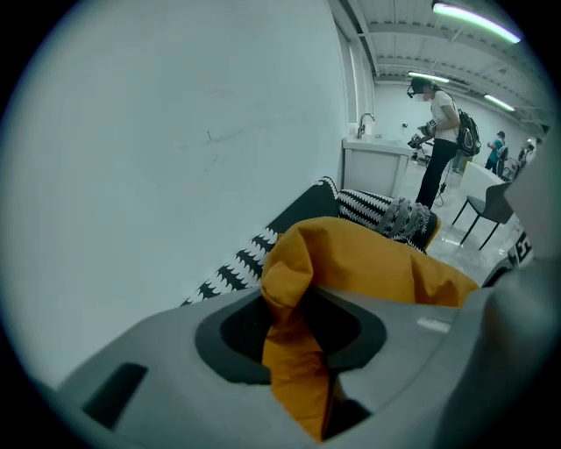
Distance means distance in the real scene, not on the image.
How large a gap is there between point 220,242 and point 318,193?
478mm

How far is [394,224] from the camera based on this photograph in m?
0.557

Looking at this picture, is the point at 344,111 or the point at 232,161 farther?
the point at 344,111

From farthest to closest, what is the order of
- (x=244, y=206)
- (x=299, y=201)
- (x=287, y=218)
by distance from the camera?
(x=299, y=201)
(x=287, y=218)
(x=244, y=206)

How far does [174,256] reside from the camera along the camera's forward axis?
23.7cm

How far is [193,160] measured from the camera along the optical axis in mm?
224

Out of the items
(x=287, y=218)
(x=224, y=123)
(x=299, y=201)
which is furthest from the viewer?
(x=299, y=201)

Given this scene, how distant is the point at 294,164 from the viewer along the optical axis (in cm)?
48.7

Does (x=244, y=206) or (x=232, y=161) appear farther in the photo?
(x=244, y=206)

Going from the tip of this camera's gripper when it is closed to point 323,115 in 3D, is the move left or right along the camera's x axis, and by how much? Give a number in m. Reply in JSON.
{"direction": "right", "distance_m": 0.204}

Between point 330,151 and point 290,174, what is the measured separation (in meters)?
0.437

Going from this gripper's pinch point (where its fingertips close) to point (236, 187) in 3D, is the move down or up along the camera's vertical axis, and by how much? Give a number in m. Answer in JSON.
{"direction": "up", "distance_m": 0.145}

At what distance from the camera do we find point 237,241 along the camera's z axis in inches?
14.45

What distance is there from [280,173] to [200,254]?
13.87 inches

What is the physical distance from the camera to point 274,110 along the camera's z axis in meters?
0.338

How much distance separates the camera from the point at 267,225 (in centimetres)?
43.1

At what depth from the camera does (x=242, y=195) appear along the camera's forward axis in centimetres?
34.5

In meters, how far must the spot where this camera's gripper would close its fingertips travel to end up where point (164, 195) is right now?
0.273

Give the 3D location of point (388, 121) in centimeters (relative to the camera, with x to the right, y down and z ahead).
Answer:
(271.0, -263.7, 238.4)

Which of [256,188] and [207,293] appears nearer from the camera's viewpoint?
[207,293]

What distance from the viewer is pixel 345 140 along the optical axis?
86.4 cm

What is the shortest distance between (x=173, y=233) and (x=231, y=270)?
0.533 ft

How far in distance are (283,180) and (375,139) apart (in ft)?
3.879

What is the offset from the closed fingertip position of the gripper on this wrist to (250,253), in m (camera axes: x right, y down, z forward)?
(-0.100, 0.029, 0.241)

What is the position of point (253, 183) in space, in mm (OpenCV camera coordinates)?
(-86, -112, 365)

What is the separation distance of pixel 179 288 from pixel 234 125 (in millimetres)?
414

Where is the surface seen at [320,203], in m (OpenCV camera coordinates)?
(0.168, -0.088, 0.597)
